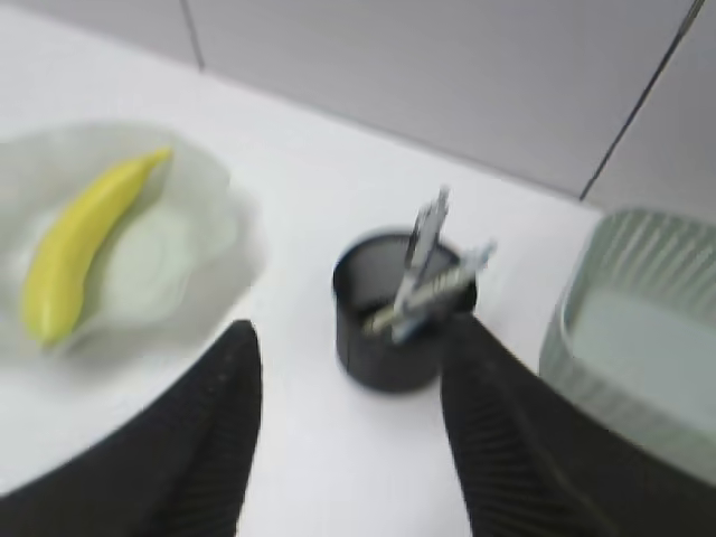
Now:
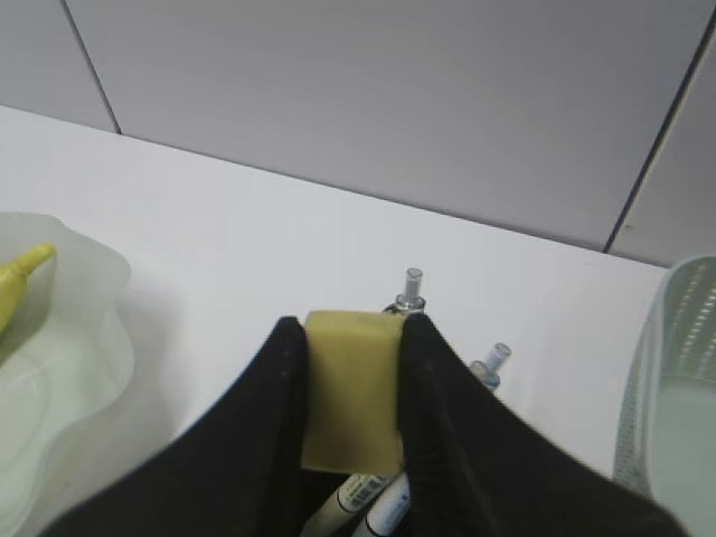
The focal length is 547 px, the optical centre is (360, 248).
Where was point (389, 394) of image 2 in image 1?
moved
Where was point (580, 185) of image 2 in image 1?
[565, 144]
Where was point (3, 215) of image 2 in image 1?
[126, 122]
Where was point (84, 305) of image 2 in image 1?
[191, 193]
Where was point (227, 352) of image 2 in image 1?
[291, 236]
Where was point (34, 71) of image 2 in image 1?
[137, 6]
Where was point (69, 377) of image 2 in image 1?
[183, 239]
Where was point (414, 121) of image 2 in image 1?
[444, 81]
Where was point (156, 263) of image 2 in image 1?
[237, 170]
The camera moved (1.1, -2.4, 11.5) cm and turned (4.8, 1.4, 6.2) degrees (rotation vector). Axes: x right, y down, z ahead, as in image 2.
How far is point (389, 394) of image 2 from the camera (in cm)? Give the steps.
In image 1: it moved, so can't triangulate
Depth by eye ≈ 10.6 cm
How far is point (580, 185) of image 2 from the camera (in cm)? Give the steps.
In image 1: (565, 144)
Lens distortion: small
Without the rotation = (565, 144) rotated by (-4.8, -1.4, -6.2) degrees = (538, 171)
Parallax in x = 538 - 580 = -42 px
Pixels from centre = 538 - 360 = 178 px
Depth = (focal length · move right - pixels from centre · move ahead) / parallax = (547 · 1.1 - 178 · 11.5) / (-42) = (601.7 - 2047) / (-42) = -1445.3 / (-42) = 34.4 cm
